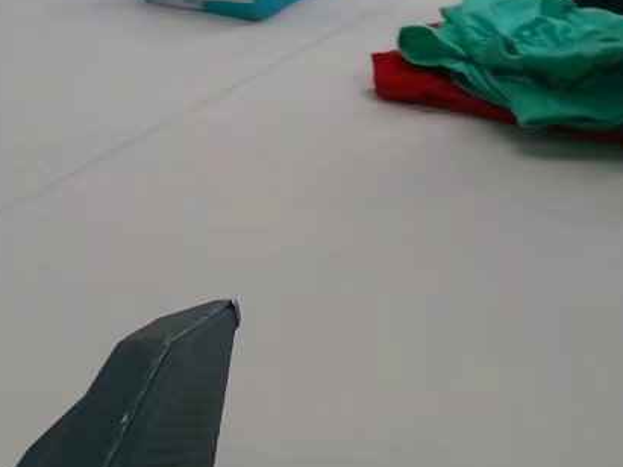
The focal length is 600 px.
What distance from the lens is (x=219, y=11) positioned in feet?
1.99

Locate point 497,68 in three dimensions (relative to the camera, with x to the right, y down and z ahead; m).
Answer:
(0.133, -0.118, 0.422)

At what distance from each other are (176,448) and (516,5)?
1.695 ft

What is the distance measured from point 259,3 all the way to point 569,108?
0.32 metres

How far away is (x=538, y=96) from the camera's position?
404 millimetres

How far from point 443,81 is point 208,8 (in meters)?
0.28

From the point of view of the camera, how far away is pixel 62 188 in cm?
34.2

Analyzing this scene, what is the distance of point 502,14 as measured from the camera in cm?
48.9

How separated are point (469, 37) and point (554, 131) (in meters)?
0.09

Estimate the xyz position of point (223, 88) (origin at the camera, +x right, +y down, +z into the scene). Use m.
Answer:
(-0.065, -0.109, 0.467)

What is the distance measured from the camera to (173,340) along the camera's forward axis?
0.08 m

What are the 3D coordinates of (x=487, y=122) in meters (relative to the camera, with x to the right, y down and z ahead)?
(0.131, -0.083, 0.440)

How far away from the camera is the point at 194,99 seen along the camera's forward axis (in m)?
0.45

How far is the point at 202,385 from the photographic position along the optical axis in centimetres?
8.3

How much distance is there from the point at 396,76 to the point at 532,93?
0.337 feet

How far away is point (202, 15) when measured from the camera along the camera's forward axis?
23.92 inches

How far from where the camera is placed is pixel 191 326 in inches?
3.26

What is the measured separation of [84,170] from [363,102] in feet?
0.68
